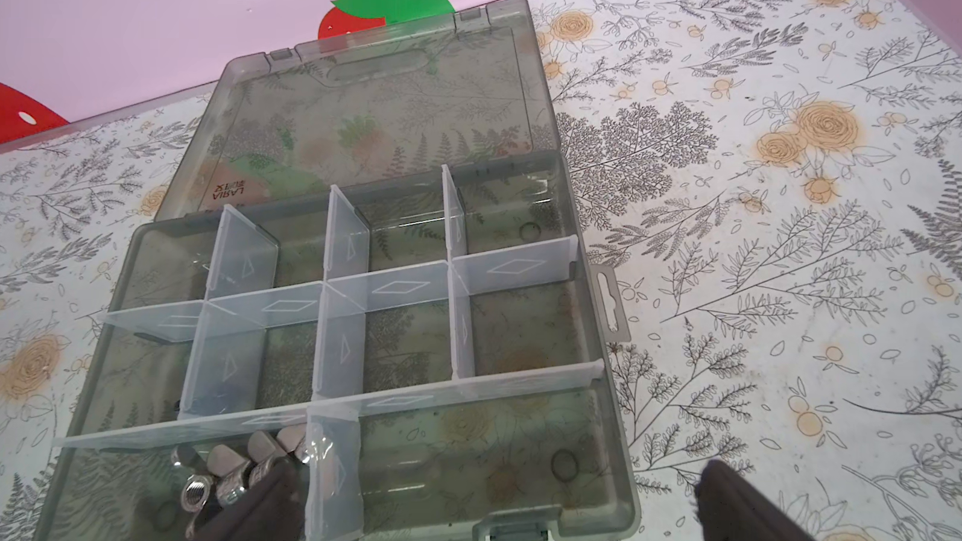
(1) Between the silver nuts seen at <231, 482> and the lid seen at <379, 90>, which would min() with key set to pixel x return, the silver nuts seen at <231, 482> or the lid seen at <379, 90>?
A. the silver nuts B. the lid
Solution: A. the silver nuts
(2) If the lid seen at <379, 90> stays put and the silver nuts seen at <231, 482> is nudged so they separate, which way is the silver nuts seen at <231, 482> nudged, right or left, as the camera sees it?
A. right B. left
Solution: B. left
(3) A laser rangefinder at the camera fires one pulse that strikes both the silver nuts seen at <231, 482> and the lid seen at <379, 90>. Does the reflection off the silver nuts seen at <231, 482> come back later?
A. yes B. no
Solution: B. no
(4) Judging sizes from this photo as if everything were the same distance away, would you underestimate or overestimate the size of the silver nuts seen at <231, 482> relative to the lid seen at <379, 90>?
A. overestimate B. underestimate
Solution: A. overestimate
